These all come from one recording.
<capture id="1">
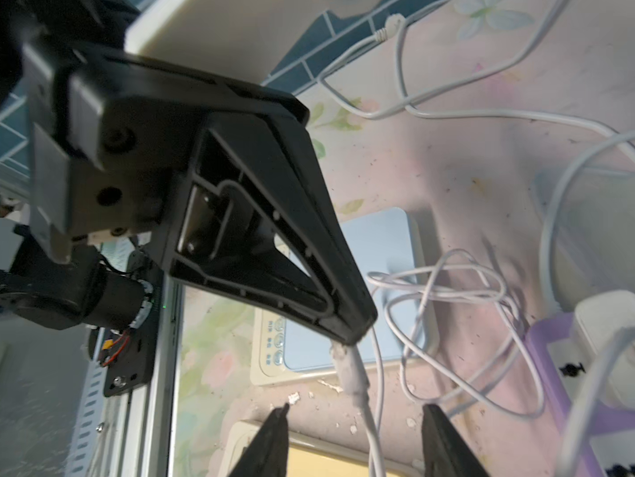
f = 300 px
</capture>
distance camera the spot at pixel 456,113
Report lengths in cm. ~32.2 centimetres
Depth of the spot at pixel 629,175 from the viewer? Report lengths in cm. ~22.0 centimetres
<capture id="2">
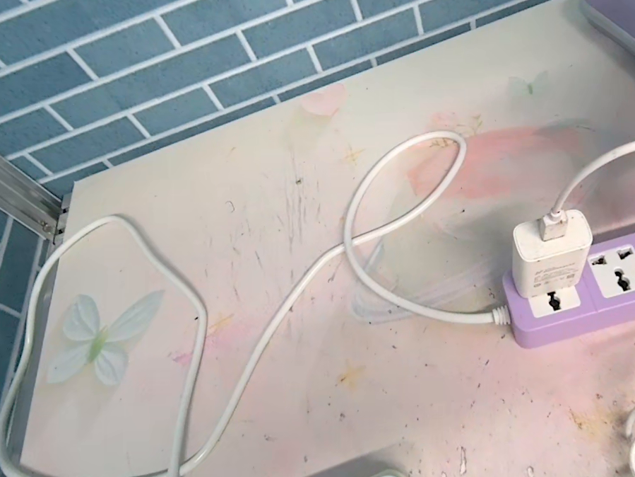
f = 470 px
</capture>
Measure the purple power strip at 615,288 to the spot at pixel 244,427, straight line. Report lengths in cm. ~29.2 centimetres
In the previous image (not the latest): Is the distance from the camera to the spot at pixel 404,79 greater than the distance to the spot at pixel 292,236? yes
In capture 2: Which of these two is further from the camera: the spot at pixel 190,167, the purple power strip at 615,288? the spot at pixel 190,167
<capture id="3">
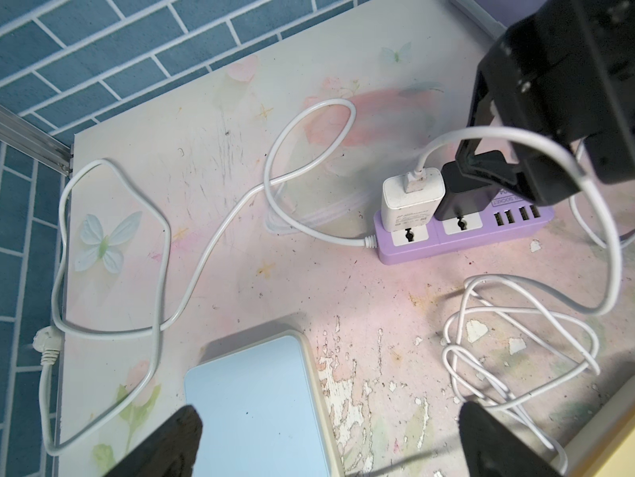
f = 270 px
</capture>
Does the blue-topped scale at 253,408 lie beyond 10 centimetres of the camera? yes
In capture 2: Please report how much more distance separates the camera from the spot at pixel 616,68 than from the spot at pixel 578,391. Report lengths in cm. ~11.6 centimetres
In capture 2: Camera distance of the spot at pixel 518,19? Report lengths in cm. ~49.9 centimetres
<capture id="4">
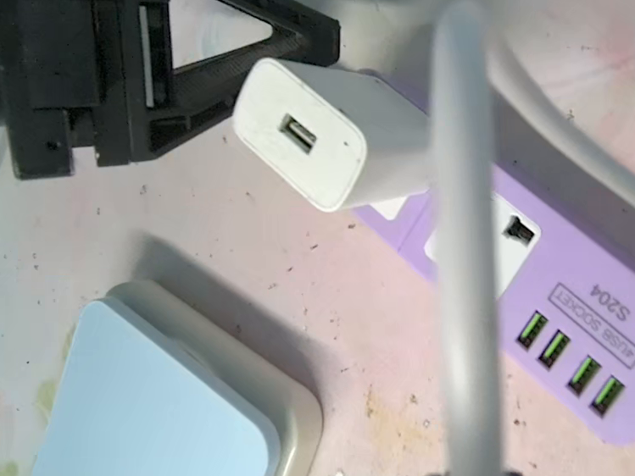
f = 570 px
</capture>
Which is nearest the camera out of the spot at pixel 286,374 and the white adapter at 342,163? the white adapter at 342,163
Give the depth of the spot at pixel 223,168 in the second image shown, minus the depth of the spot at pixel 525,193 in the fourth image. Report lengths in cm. 36.2 centimetres
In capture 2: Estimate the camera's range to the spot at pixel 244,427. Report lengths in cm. ~39.0 centimetres
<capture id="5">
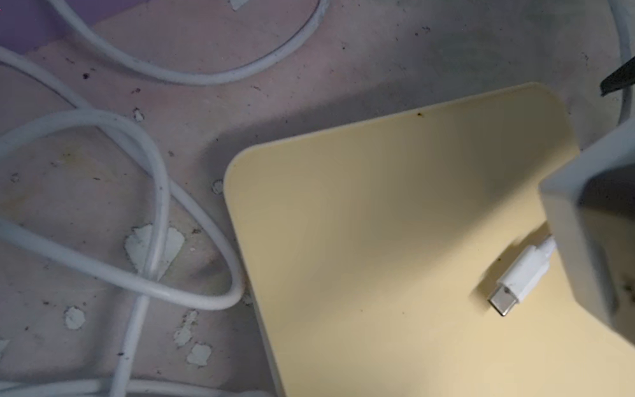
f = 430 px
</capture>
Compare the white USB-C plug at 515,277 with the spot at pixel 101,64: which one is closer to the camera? the white USB-C plug at 515,277
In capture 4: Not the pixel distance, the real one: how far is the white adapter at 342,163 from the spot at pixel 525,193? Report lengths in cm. ~7.3 centimetres
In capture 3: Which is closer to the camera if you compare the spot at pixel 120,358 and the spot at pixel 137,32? the spot at pixel 120,358
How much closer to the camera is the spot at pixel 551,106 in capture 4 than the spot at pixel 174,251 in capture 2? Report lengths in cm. 31.7 centimetres
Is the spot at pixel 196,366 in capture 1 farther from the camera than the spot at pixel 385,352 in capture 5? yes
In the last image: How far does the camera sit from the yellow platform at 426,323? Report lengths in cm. ~12.7 centimetres
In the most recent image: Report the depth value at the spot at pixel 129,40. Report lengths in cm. ~18.0 centimetres
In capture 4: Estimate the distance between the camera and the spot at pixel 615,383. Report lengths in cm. ~17.6 centimetres
